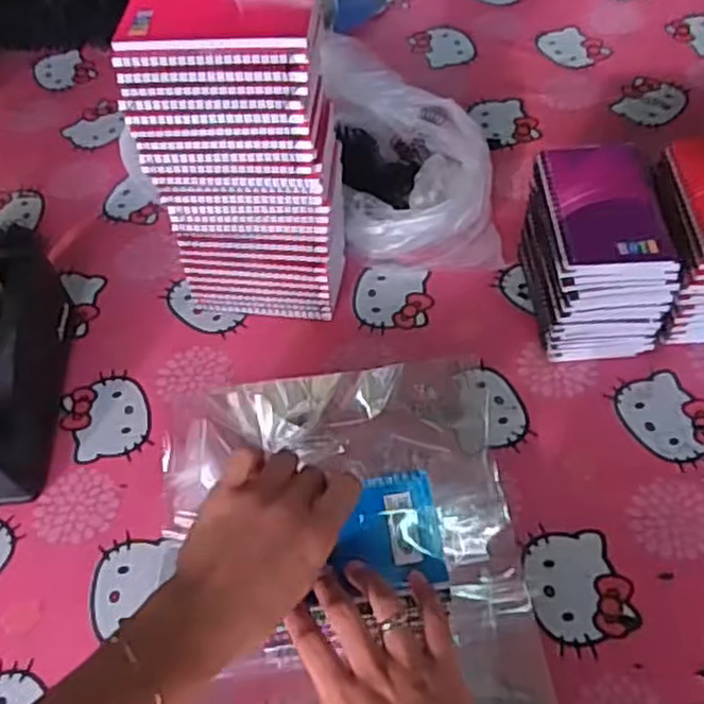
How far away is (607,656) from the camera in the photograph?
1.768ft

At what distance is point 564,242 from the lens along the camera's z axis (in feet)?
1.938

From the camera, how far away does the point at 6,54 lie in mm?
992

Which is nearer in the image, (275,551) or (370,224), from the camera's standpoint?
(275,551)

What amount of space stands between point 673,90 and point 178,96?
62.1 cm

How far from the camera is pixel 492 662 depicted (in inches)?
21.23

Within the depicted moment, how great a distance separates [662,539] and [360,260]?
36.5 centimetres

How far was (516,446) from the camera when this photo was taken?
2.067ft

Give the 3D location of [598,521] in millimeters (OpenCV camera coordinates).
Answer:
(189, 130, 593)

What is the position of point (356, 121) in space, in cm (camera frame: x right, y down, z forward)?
(0.5, -25.5, 83.2)

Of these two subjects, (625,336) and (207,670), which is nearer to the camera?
(207,670)

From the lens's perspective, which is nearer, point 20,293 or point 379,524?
point 379,524

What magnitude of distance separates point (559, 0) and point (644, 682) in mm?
837

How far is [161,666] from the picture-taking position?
0.409 metres

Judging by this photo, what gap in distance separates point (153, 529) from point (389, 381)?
0.223m

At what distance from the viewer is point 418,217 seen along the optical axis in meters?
0.713

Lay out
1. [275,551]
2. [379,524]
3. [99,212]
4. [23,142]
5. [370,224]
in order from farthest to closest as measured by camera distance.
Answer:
[23,142]
[99,212]
[370,224]
[379,524]
[275,551]

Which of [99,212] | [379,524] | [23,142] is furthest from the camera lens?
[23,142]

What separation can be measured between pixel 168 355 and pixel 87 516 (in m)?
0.161

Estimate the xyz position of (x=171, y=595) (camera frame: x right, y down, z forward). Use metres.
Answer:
(-0.101, 0.136, 0.437)

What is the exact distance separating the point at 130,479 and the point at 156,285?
20.8 cm

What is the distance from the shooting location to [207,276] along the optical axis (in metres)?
0.690

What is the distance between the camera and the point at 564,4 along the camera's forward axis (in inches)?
38.72
